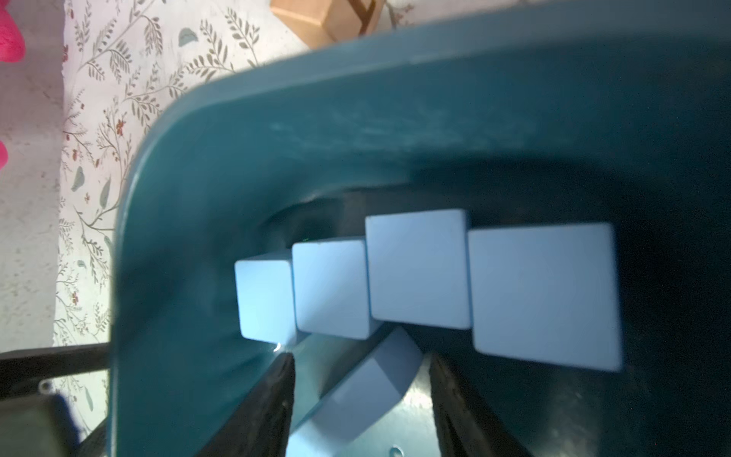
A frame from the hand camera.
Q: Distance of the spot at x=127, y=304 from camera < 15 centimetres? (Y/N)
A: Y
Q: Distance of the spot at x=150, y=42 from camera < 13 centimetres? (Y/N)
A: N
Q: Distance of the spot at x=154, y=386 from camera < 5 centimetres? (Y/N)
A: N
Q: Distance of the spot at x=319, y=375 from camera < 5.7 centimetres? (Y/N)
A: N
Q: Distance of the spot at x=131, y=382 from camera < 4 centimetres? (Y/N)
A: N
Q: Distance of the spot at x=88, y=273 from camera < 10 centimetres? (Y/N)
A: N
